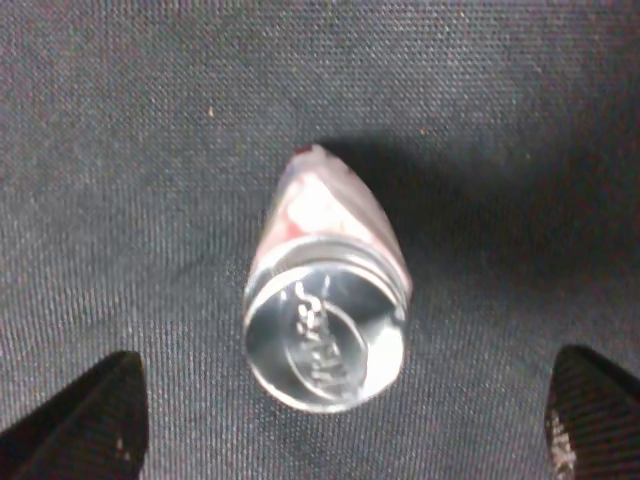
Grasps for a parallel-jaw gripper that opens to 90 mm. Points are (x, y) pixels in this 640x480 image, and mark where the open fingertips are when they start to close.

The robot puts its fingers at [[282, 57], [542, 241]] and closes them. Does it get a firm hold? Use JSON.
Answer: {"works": false, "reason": "misses"}

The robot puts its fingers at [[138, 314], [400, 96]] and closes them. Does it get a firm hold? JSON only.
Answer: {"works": false, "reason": "slips"}

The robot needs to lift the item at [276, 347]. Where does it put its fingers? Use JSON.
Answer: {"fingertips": [[204, 275], [451, 270]]}

